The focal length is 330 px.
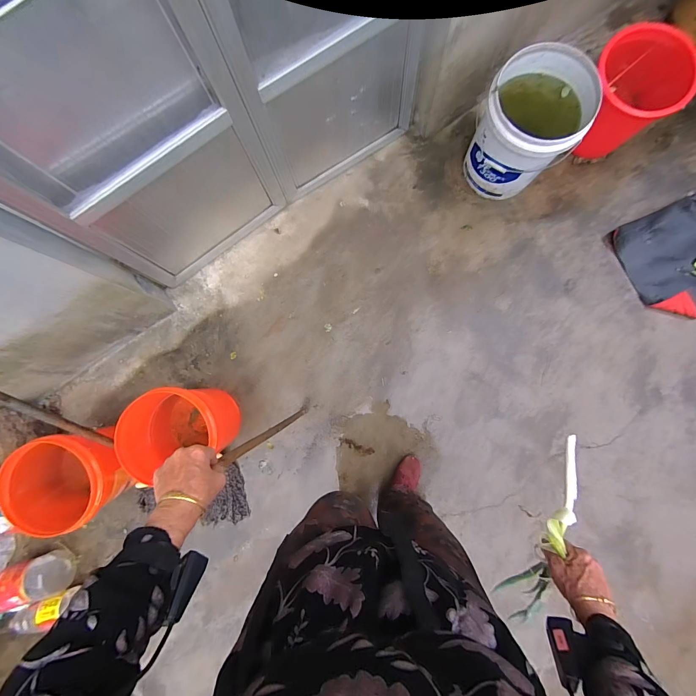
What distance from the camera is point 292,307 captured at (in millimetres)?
1307

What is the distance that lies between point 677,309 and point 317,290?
1.305 m

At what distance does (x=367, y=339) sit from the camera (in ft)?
4.271

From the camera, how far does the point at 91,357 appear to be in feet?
4.099

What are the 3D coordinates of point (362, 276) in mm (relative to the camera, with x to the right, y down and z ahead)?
(58, -281, 1318)

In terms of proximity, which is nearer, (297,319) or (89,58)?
(89,58)

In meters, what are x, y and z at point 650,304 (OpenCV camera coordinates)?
(1.108, -0.160, 1.220)

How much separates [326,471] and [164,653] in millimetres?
867

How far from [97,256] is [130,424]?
19.54 inches

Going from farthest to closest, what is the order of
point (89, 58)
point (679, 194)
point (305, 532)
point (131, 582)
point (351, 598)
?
point (679, 194) → point (89, 58) → point (305, 532) → point (351, 598) → point (131, 582)

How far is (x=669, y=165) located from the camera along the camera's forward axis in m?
1.265

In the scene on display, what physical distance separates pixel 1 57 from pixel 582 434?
181.4cm

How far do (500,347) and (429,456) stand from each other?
48.7cm

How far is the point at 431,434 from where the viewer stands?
1248 millimetres

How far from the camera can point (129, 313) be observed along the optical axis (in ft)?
3.772

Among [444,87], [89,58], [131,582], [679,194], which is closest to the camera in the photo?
[131,582]

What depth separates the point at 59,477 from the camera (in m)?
1.132

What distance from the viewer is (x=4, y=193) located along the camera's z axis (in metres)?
0.705

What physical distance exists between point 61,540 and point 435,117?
2127 mm

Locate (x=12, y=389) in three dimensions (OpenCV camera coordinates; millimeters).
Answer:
(-1102, 135, 1096)

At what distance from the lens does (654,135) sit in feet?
4.216

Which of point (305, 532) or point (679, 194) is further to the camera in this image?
point (679, 194)

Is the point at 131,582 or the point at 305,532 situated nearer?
the point at 131,582
